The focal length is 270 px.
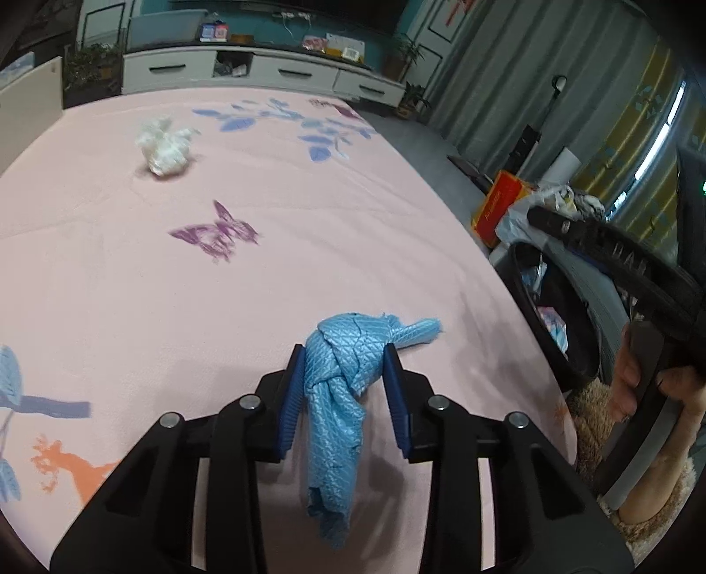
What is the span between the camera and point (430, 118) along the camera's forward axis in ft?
7.288

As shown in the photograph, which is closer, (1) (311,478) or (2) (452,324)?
(1) (311,478)

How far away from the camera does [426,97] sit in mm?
2073

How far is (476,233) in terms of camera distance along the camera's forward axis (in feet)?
3.878

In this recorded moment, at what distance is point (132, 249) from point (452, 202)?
56.73 inches

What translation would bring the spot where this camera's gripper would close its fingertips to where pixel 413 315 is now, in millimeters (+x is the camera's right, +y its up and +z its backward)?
(49, 14, -50)

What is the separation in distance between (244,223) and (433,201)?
220mm

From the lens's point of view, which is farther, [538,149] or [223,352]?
[538,149]

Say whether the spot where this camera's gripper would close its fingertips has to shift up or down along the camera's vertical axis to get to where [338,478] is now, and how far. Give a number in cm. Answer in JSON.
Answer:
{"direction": "down", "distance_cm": 3.6}

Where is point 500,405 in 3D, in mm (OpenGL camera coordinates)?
(115, -88, -158)

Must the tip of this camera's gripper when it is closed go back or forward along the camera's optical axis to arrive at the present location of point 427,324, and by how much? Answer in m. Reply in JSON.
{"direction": "forward", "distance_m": 0.027}

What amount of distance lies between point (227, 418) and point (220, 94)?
0.458 meters

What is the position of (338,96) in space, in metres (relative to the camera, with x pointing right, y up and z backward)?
(-0.032, 1.345, -1.604)

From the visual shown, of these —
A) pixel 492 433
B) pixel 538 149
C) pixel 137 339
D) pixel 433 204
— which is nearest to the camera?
pixel 492 433

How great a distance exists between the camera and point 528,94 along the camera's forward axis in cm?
131.2

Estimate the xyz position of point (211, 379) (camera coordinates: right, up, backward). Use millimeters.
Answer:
(-63, -45, -113)

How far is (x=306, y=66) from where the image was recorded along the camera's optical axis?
1324mm

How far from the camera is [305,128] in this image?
308 mm

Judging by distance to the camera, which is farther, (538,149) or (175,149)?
(538,149)

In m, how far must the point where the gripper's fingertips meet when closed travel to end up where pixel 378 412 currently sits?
0.038

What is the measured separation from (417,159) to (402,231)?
1555 millimetres

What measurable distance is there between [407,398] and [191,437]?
0.227 feet

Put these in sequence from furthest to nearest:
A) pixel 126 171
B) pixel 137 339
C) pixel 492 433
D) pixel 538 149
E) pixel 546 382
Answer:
pixel 538 149 > pixel 546 382 > pixel 126 171 > pixel 137 339 > pixel 492 433

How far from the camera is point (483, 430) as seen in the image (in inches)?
2.58

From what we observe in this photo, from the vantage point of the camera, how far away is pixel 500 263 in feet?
0.969

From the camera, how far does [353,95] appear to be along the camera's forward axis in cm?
163.2

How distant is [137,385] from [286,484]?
3.31 inches
